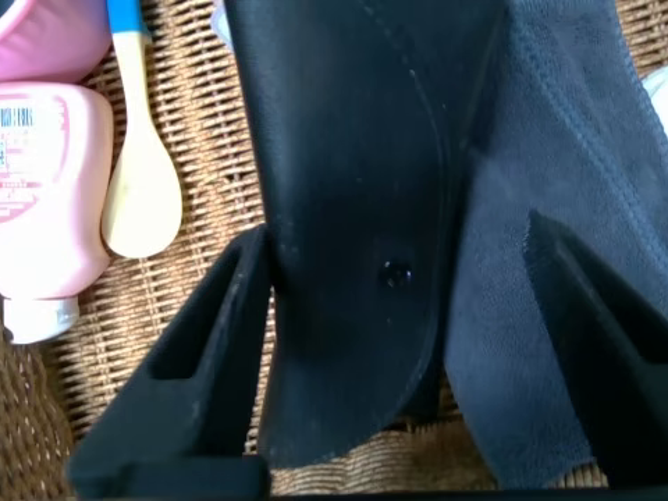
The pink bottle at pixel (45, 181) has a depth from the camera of 196 mm.
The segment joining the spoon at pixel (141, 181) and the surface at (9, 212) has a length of 53 mm.
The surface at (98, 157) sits 203 mm from the camera.
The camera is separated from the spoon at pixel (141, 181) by 213 mm.
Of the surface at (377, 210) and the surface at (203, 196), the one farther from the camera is the surface at (203, 196).
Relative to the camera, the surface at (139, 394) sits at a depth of 76 mm.
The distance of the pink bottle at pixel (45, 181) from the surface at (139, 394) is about 159 mm.
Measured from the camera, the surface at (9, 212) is 198 mm away.
